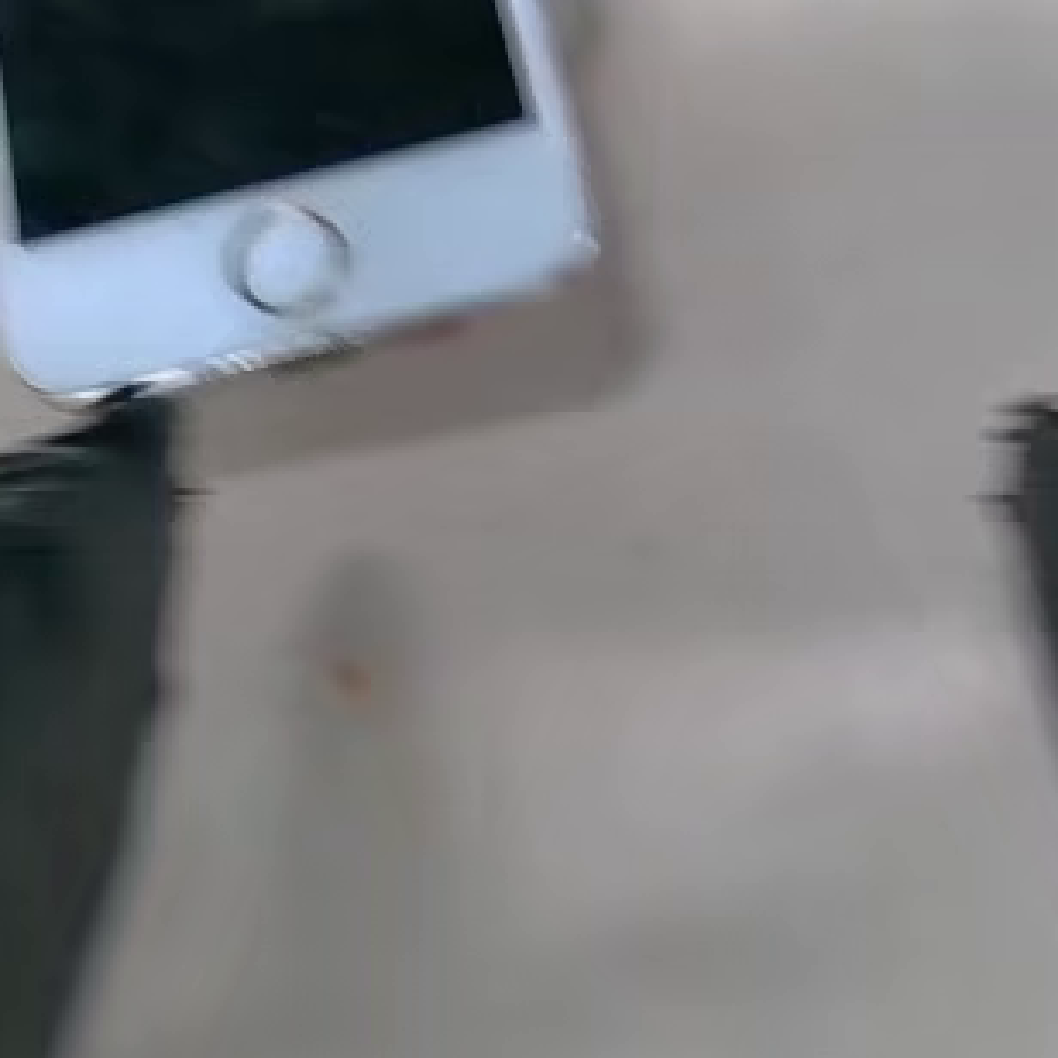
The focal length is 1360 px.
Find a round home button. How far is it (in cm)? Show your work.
Position in the image: (286, 255)
Edge pixels: (235, 234), (337, 285)
Apparent size = sqrt((337 - 235)^2 + (285 - 234)^2) = 114 px
True size ≈ 1.1 cm
Depth = focal length * true size / apparent size = 1360 * 1.1 / 114 = 13.1 cm
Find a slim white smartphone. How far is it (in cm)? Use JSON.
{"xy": [269, 73], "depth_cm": 12.9}
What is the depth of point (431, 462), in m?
0.14
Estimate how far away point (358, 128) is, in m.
0.13
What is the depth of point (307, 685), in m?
0.13
